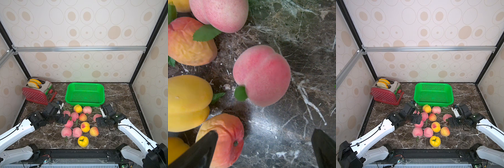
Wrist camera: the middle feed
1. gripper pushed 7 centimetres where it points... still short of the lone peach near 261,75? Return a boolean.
false
